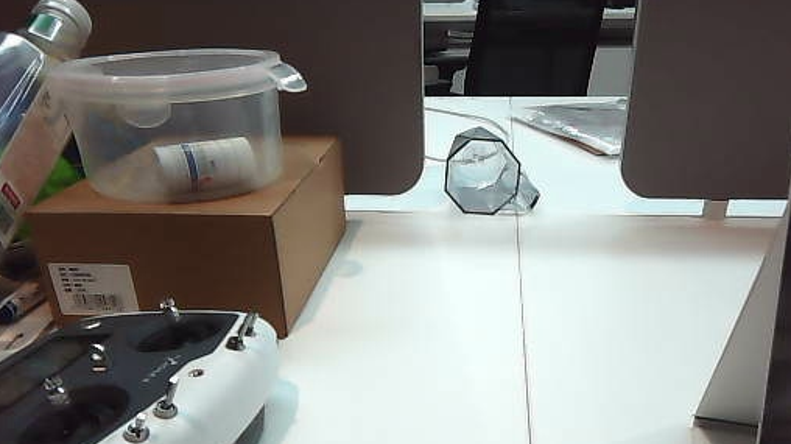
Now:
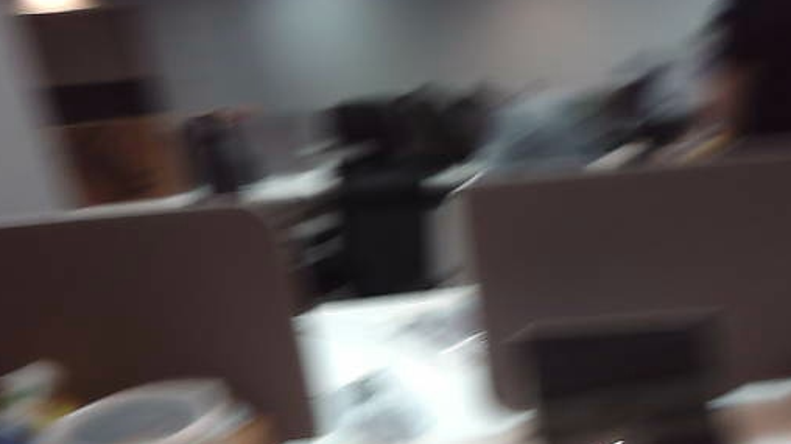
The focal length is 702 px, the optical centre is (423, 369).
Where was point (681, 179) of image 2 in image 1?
out of view
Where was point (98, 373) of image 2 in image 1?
[151, 40]
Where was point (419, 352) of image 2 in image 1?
[548, 138]
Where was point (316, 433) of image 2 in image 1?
[408, 174]
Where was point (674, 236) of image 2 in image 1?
out of view
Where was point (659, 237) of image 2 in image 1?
out of view
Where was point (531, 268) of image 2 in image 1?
out of view
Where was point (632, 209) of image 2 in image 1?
out of view
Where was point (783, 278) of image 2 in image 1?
out of view
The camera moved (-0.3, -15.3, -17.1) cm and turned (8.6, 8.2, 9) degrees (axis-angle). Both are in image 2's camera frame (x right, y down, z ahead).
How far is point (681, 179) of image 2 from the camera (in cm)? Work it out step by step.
In image 1: out of view, so can't triangulate
Depth: about 79.6 cm
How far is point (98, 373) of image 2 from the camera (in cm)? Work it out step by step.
In image 1: (151, 40)
Lens distortion: small
Corrected for the turn = (151, 40) rotated by (-8.6, -8.2, -9) degrees = (5, 196)
Parallax in y = 196 - 373 = -177 px
Pixels from centre = 196 - 369 = -173 px
Depth = (focal length * move down - pixels from centre * move ahead) / parallax = (702 * (-15.3) - (-173) * (-17.1)) / (-177) = (-10740.6 - 2958.3) / (-177) = -13698.9 / (-177) = 77.4 cm
